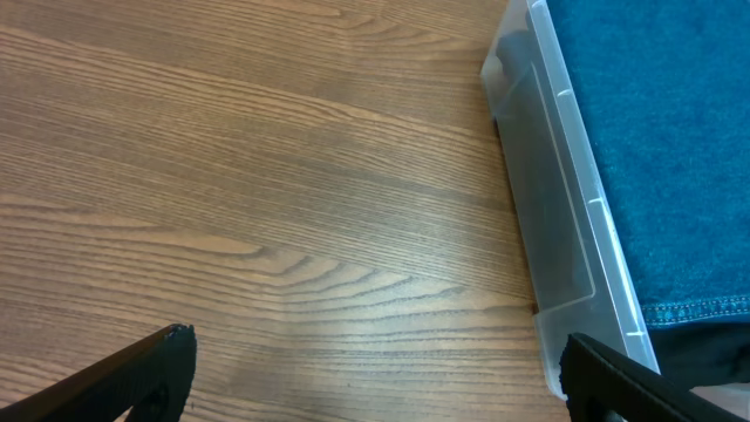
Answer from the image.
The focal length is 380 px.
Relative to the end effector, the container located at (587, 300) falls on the right.
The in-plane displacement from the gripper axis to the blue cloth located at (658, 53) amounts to 22.3 cm right and 5.4 cm up.
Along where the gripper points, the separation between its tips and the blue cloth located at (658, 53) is 25.2 cm.
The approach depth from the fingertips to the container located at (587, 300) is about 13.2 cm.
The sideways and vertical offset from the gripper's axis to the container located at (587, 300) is 14.3 cm right and 9.4 cm down.
